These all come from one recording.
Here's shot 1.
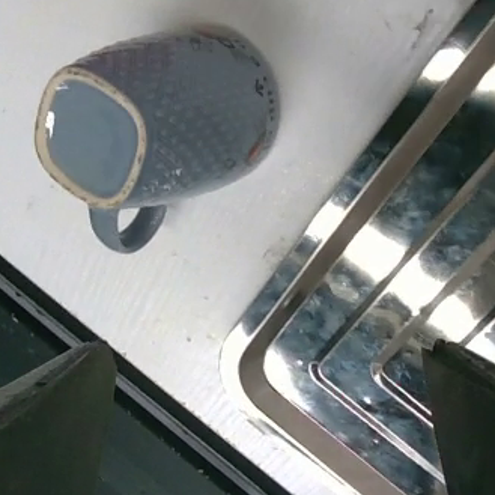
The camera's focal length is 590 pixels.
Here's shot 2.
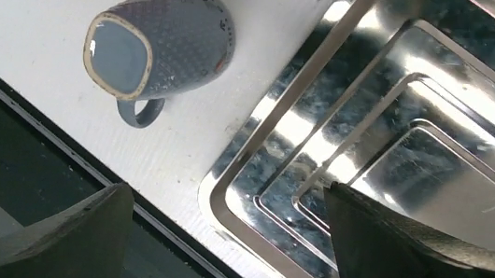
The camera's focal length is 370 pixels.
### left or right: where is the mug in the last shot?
Left

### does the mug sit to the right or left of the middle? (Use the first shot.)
Left

